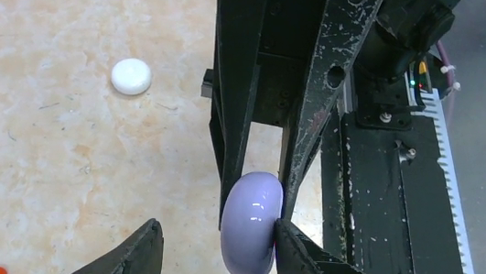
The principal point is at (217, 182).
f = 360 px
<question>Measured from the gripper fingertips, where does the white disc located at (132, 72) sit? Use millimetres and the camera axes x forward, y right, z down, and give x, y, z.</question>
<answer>(282, -103, -152)</answer>
